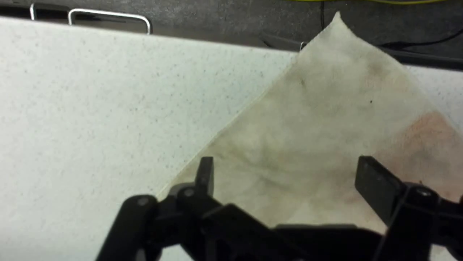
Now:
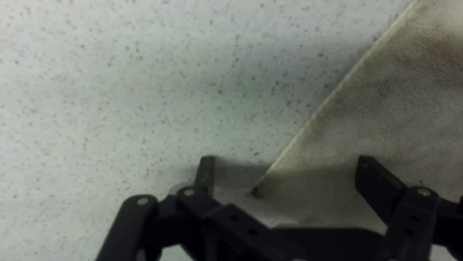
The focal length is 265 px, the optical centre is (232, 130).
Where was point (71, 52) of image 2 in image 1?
[60, 128]
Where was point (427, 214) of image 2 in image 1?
on the gripper
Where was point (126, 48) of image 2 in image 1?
[86, 129]
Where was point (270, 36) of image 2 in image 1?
[154, 133]
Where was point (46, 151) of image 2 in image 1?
[41, 171]
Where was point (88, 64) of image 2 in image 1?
[67, 134]
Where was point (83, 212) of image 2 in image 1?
[55, 206]
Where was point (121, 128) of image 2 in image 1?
[80, 165]
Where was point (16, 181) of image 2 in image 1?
[22, 184]
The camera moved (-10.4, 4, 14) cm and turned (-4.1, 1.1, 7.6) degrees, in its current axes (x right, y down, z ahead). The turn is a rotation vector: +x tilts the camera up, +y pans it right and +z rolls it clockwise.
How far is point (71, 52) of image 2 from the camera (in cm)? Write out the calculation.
In image 1: (60, 128)
Lens distortion: small
Without the rotation = (60, 128) rotated by (4.1, -1.1, -7.6) degrees = (53, 132)
Disparity in y = 132 - 52 = 80 px
Pixels from centre = 132 - 130 = 2 px
Depth = (focal length * move down - pixels from centre * move ahead) / disparity = (265 * 4 - 2 * 14) / 80 = (1060 - 28) / 80 = 1032 / 80 = 12.9 cm
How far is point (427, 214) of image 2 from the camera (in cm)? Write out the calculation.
In image 1: it moves with the camera, so can't triangulate
Depth: about 9.3 cm
